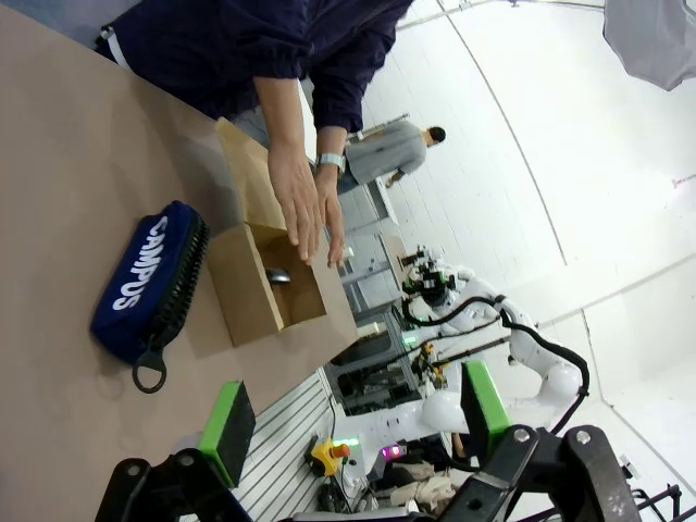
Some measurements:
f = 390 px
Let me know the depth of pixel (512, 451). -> approx. 0.3 feet
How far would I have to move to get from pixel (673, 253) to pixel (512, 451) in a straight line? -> approx. 15.6 feet
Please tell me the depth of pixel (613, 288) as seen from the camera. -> approx. 11.7 feet
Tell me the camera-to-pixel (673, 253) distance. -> approx. 10.7 feet
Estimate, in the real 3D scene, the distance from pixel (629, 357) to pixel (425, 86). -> approx. 12.6 feet
